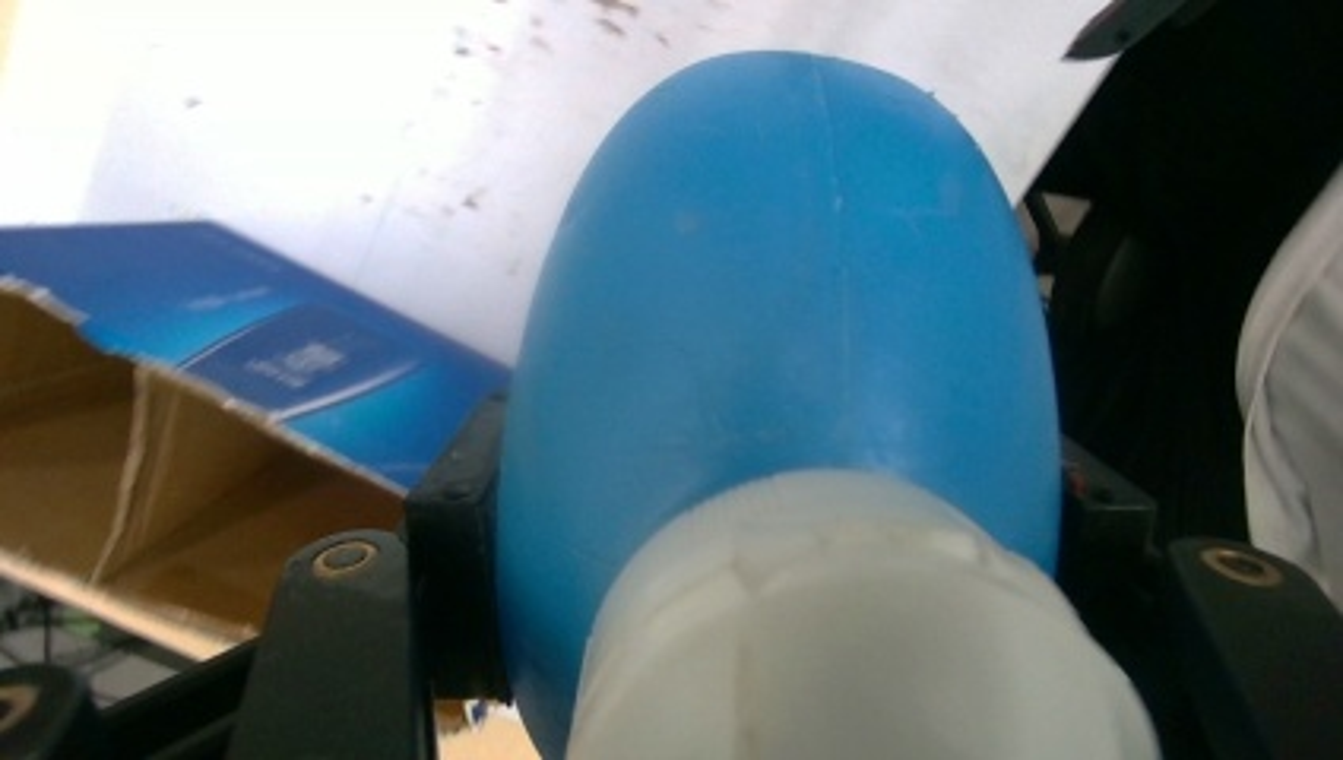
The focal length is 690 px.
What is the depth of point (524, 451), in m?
0.07
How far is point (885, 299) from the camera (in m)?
0.07
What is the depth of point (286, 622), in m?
0.06
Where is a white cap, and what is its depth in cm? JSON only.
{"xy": [856, 631], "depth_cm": 4.7}
